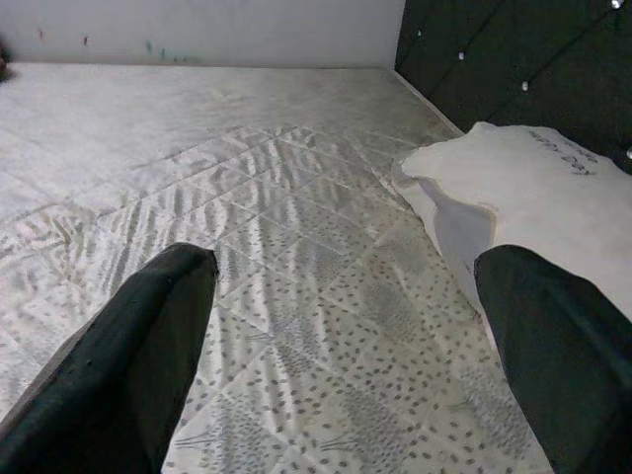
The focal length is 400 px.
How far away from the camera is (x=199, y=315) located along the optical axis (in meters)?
0.091

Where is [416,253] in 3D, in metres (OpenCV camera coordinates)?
(0.164, 0.031, 0.662)

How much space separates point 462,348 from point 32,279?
586 mm

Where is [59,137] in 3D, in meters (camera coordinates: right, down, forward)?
(-0.550, -0.208, 0.858)

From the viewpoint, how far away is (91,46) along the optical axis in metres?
1.214

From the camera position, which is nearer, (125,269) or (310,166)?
(125,269)

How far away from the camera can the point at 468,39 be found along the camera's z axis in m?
0.976

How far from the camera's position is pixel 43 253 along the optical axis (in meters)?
0.589

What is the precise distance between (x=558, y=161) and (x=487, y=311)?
0.571 m

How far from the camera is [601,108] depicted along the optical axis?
26.07 inches

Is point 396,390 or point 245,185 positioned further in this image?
point 245,185

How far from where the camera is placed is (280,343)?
0.497 metres

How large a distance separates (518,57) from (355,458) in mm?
820

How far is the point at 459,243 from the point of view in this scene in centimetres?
57.9

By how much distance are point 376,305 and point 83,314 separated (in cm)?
38.3

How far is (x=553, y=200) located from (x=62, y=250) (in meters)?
0.689

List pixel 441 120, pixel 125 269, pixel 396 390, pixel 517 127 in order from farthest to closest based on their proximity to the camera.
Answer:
pixel 441 120 > pixel 517 127 > pixel 125 269 > pixel 396 390

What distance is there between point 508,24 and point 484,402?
30.49 inches

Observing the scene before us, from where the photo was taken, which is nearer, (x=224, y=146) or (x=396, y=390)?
(x=396, y=390)

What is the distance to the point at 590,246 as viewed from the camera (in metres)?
0.454

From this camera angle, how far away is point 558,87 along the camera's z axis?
739 mm

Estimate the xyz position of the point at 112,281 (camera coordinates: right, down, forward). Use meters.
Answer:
(-0.282, 0.065, 0.555)

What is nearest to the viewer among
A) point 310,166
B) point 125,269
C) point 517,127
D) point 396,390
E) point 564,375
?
point 564,375
